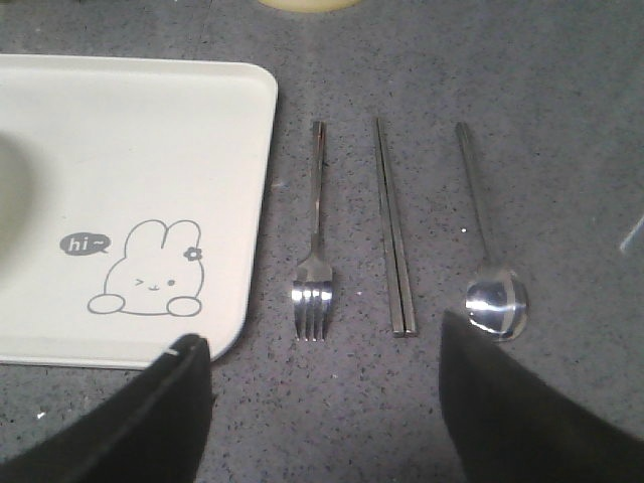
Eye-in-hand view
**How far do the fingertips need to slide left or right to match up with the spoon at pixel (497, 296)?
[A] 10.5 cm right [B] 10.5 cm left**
A

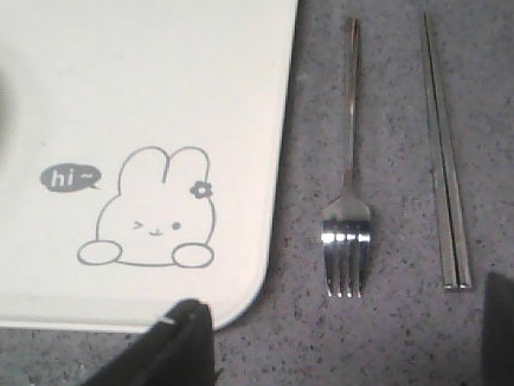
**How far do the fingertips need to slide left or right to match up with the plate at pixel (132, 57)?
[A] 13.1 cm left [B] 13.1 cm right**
A

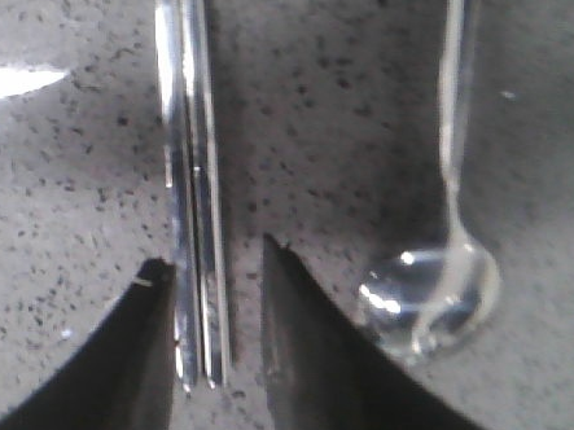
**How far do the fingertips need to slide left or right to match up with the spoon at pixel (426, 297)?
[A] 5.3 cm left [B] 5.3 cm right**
B

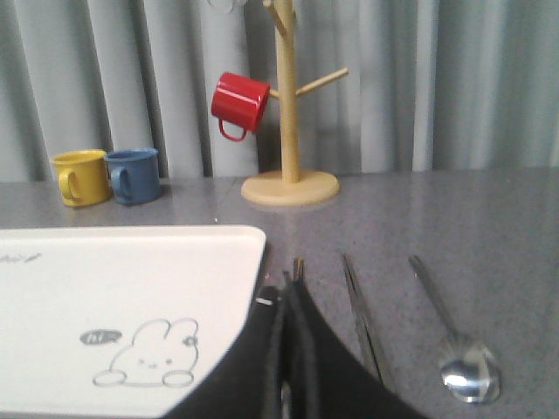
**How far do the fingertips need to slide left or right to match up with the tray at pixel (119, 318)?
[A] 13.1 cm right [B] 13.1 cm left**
B

